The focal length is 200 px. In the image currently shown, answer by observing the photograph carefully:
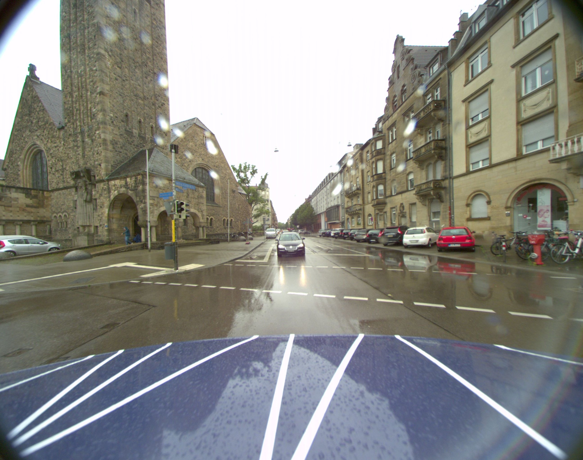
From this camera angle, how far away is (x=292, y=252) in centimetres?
1259

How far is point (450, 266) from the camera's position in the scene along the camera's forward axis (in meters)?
11.2

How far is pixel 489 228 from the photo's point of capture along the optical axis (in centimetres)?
1487

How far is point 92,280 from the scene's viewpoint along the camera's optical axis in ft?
26.6

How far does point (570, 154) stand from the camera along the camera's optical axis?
416 inches

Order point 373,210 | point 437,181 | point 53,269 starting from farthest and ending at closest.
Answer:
point 373,210 → point 437,181 → point 53,269

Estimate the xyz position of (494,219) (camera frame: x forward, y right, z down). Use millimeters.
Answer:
(14529, 14295, -897)

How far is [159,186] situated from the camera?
18731 mm

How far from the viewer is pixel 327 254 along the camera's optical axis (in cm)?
1385

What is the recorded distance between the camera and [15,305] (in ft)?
17.9

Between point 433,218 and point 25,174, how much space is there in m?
48.6

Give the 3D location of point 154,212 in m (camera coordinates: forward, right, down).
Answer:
(18.28, -12.29, -1.73)

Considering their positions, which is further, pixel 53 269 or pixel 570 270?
pixel 53 269

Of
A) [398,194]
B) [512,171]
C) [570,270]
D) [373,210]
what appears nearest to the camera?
[570,270]

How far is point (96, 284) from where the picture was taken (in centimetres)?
774

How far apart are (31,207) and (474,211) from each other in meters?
42.6

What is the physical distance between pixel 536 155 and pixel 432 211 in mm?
9018

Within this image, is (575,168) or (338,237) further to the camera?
(338,237)

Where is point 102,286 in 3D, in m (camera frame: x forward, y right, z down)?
(7.52, -7.00, 1.97)

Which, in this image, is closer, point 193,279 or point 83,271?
point 193,279

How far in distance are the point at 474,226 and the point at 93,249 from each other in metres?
31.8

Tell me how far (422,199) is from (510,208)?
785 centimetres

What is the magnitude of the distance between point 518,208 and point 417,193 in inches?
318
